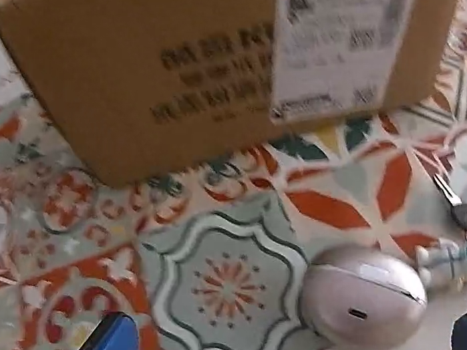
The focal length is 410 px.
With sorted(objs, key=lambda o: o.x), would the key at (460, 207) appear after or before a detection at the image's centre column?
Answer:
after
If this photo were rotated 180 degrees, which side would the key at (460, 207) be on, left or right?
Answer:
left
